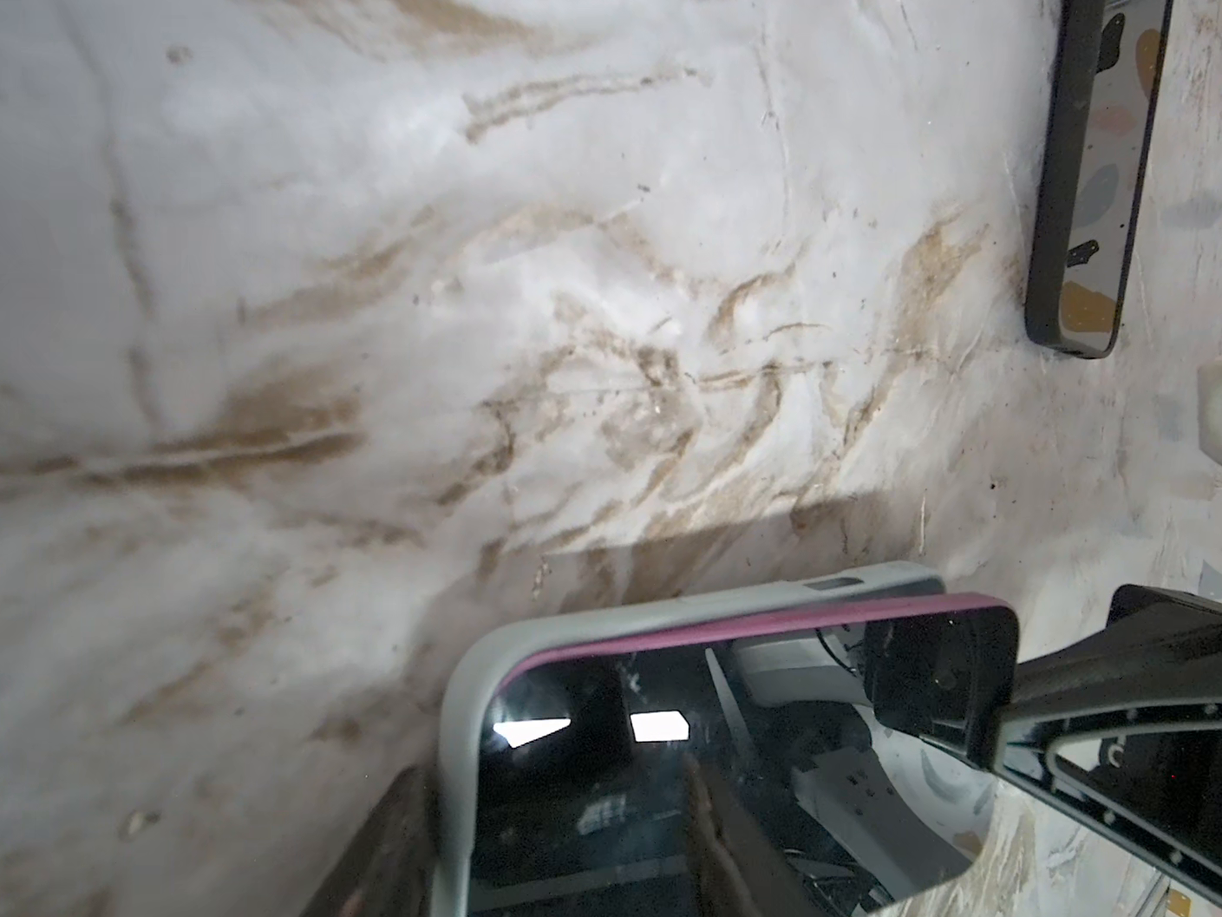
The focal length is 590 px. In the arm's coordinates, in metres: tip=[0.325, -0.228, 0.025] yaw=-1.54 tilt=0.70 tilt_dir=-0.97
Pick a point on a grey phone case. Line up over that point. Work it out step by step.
Grey phone case: at (456, 734)
Spot straight below the gripper: (553, 802)
Gap right in the image ≈ -0.015 m
Gap up in the image ≈ 0.012 m
Image right, in the arm's axes = (cos(yaw), sin(yaw)) = (cos(-1.54), sin(-1.54)) = (0.031, -1.000)
Image up, in the arm's axes = (-sin(yaw), cos(yaw)) = (1.000, 0.031)
Move = gap right × image right + gap up × image up = -0.015 × (0.031, -1.000) + 0.012 × (1.000, 0.031) = (0.012, 0.015) m
Goal = tip + move = (0.325, -0.228) + (0.012, 0.015) = (0.337, -0.213) m
Length of the move = √(0.012² + 0.015²) = 0.019 m
Lined up before the move (within 0.02 m)? 0.019 < 0.02, so yes
